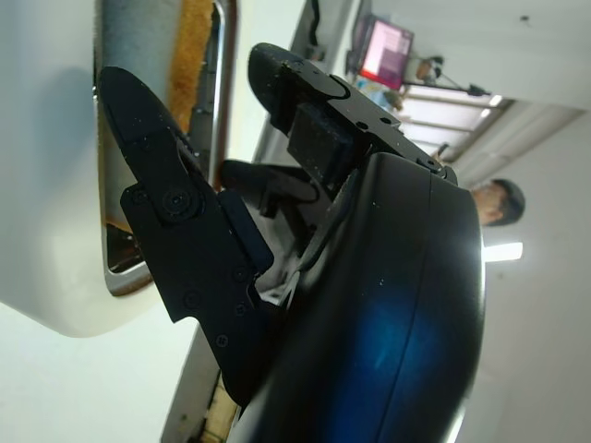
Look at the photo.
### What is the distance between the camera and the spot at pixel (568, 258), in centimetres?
250.5 cm

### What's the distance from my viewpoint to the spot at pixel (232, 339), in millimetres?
68 mm

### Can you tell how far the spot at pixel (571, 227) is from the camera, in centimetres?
256.5 cm

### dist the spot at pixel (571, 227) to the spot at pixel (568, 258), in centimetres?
30.8 cm

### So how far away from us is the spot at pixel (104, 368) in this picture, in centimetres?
35.0 cm

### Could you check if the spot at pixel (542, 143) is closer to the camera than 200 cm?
no

